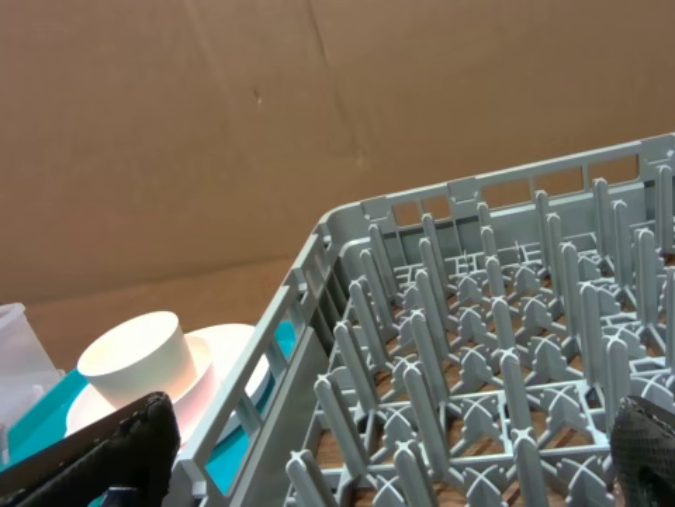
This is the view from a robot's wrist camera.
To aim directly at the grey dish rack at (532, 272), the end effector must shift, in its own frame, down.
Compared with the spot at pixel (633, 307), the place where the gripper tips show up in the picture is lower.
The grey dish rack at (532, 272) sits 35 cm from the gripper's fingertips.
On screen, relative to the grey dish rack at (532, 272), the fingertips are lower.
